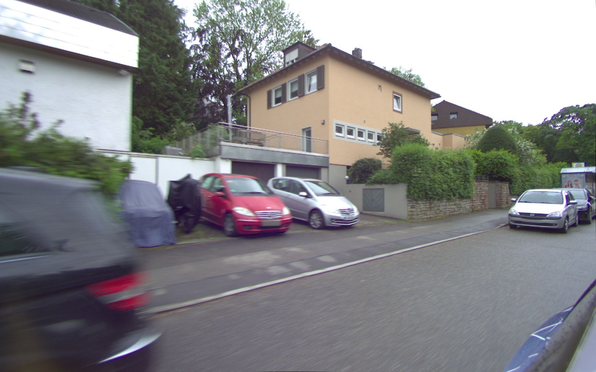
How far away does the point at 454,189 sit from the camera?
15323mm

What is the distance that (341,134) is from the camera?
58.5 ft

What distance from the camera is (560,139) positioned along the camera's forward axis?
60.3 m

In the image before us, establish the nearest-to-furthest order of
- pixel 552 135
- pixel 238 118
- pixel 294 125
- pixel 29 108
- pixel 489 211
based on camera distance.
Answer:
pixel 29 108
pixel 489 211
pixel 294 125
pixel 238 118
pixel 552 135

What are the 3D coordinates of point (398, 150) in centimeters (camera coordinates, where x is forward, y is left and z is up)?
(1387, -469, 141)

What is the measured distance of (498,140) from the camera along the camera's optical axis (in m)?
23.0

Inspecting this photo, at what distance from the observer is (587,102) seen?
2356 inches

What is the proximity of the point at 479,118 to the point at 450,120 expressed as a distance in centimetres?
340

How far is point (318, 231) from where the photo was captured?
29.6 ft

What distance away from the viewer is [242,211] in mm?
7736

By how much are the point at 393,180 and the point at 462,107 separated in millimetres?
34263

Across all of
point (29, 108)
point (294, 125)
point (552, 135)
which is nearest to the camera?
point (29, 108)

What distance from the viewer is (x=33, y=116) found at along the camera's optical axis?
28.9 feet

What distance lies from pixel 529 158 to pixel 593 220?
1474 centimetres

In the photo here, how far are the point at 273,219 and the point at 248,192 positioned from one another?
3.40ft

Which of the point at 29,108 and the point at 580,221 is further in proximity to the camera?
the point at 580,221

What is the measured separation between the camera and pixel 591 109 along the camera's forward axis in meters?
56.8

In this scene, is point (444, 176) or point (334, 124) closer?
point (444, 176)

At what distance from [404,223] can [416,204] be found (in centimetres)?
208

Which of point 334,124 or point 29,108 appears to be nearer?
point 29,108

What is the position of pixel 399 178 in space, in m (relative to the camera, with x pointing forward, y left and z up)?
(13.69, -4.71, 0.18)

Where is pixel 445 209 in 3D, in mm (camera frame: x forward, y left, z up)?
(14790, -7255, -1240)

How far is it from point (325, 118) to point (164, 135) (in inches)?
562
